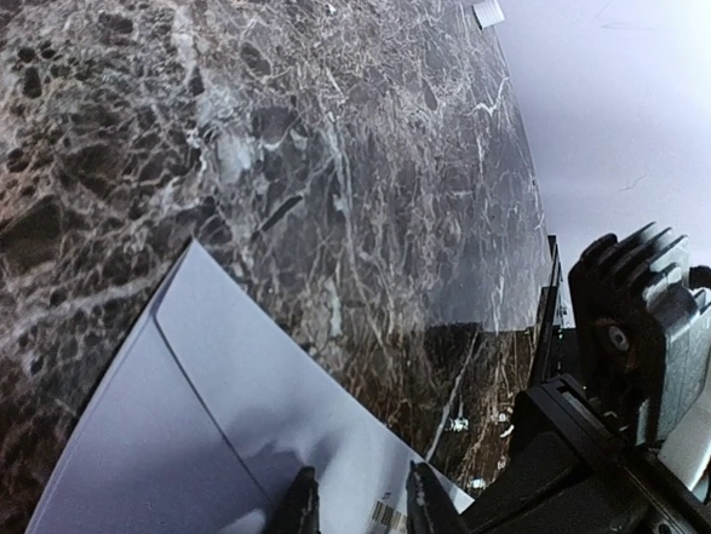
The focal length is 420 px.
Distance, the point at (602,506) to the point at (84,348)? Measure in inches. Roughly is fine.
5 inches
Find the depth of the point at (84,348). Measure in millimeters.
58 millimeters
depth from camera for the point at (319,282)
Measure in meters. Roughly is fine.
0.11 meters
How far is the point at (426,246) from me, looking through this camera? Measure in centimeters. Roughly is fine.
17 centimeters
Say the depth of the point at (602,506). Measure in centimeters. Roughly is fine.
9 centimeters
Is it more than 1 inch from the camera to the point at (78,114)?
Yes
